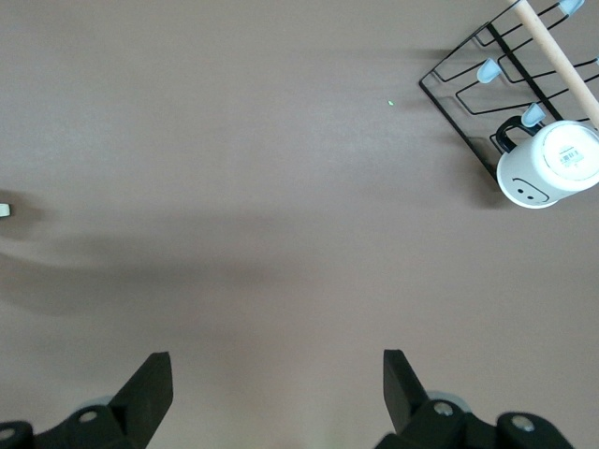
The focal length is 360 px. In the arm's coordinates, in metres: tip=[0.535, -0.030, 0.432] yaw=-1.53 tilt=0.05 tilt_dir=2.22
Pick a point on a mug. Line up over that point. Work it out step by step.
Mug: pixel (554, 166)
Going straight down, the gripper lands at: (302, 224)
Offset right in the image ≈ 0.304 m
Offset up in the image ≈ 0.089 m
Image right, in the arm's axes = (cos(yaw), sin(yaw)) = (cos(-1.53), sin(-1.53)) = (0.041, -0.999)
Image up, in the arm's axes = (-sin(yaw), cos(yaw)) = (0.999, 0.041)
Move = offset right * image right + offset up * image up = 0.304 * (0.041, -0.999) + 0.089 * (0.999, 0.041) = (0.101, -0.300) m
Goal = tip + move = (0.535, -0.030) + (0.101, -0.300) = (0.636, -0.330) m
Length of the move = sqrt(0.101^2 + (-0.300)^2) = 0.317 m
Lined up before moving (within 0.02 m)? 0.317 >= 0.02, so no
